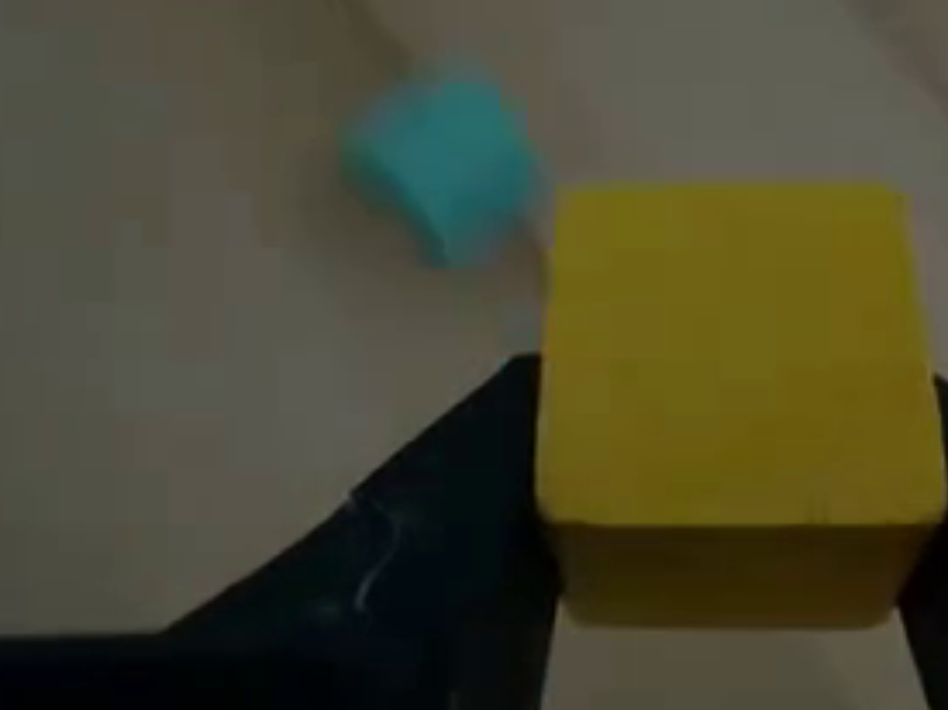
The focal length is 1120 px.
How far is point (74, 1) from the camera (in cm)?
24.8
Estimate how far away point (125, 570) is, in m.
0.191
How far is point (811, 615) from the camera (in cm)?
9.6
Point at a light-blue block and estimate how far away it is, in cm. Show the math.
Position in the image: (439, 156)
Edge pixels: (386, 96), (515, 225)
Apparent size = √((515 - 386)² + (225 - 96)²) = 182 px
Physical size ≈ 3.8 cm
Distance = focal length · physical size / apparent size = 1120 · 3.8 / 182 = 23.4 cm
